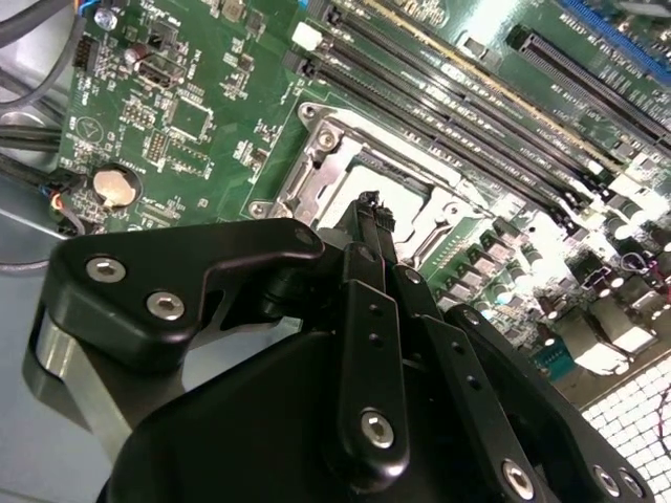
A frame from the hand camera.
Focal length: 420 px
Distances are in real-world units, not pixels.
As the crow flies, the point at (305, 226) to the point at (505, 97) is 4.4 inches.
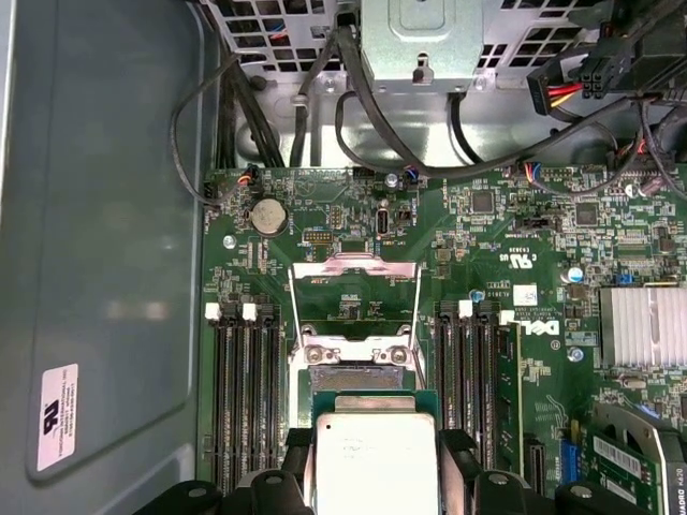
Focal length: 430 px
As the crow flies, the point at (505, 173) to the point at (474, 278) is 2.5 inches.
